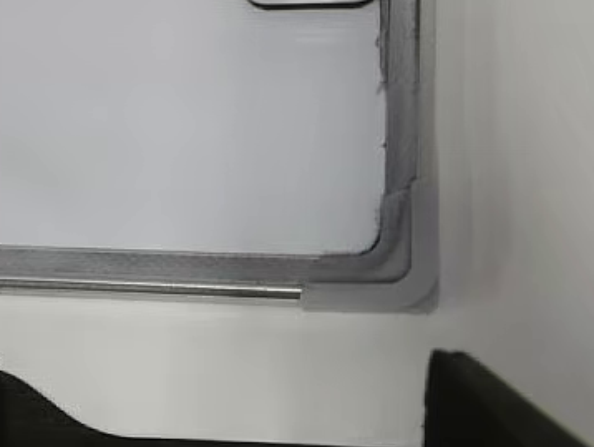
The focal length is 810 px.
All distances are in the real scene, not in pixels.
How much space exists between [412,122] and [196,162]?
81 millimetres

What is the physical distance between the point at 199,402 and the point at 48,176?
106 mm

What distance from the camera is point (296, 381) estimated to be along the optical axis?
30.0 centimetres

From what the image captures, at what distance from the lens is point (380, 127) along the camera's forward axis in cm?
30.7

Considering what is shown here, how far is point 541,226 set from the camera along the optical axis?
11.99 inches

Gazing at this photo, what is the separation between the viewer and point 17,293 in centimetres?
30.9

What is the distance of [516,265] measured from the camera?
0.303m

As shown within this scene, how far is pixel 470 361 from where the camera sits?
0.116m

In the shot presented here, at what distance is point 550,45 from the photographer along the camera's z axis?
0.318 m

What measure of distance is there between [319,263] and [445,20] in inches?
4.23

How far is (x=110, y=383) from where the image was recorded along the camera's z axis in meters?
0.304

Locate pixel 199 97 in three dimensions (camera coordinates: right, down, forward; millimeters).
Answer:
(-38, -49, 315)

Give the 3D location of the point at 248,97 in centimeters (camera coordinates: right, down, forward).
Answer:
(-1.9, -4.8, 31.3)

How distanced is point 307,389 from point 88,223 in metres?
0.104

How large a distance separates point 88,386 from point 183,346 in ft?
0.130

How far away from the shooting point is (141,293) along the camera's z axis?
303 mm

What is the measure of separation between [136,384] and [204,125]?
0.102m

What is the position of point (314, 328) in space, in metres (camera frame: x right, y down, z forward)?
(0.006, 0.039, 0.303)
